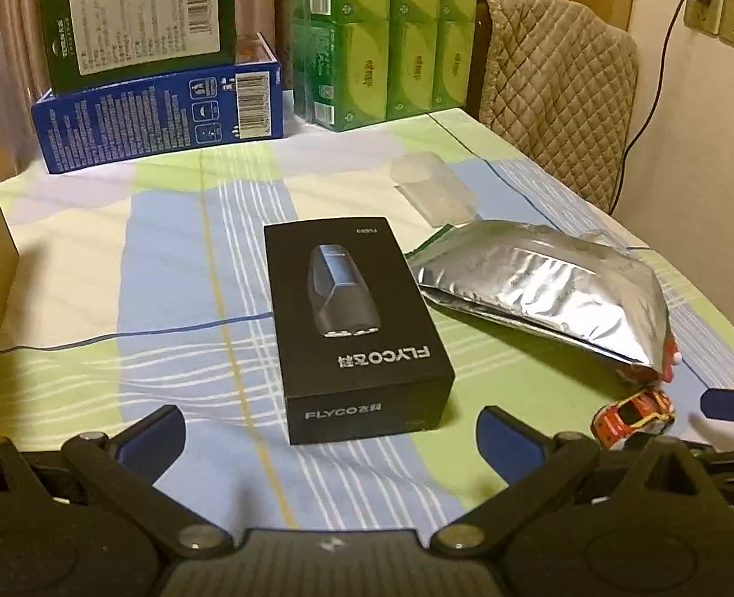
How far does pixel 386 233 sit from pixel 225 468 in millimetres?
164

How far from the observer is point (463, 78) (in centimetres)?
57.8

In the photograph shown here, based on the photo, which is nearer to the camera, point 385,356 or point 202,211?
point 385,356

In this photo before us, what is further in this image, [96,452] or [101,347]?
[101,347]

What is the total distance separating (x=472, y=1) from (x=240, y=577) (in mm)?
652

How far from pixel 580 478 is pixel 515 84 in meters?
0.716

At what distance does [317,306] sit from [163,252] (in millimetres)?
160

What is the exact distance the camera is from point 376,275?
0.241 meters

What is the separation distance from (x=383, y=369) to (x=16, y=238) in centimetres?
35.1

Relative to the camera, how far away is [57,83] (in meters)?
0.333

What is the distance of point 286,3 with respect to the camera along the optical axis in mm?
1147

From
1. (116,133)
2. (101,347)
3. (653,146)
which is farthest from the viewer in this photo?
(653,146)

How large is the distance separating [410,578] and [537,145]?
80.7 centimetres

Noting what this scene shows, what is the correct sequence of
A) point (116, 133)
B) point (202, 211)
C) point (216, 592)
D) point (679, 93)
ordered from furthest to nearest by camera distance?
point (679, 93) > point (116, 133) > point (202, 211) > point (216, 592)

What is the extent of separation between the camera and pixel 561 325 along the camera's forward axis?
0.772 feet

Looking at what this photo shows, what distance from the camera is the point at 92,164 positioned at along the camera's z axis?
0.407 meters

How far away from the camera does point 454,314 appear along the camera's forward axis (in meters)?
0.289

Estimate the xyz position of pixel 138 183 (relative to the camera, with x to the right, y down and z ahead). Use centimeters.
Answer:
(-22.1, -11.3, 38.1)

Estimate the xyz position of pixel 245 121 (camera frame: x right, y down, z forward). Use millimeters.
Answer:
(-129, -192, 441)

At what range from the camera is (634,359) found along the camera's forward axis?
210 millimetres

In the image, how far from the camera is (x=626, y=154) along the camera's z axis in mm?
792

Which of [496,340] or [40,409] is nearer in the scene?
[40,409]

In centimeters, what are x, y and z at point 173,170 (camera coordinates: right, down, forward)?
(-19.2, -12.9, 40.1)
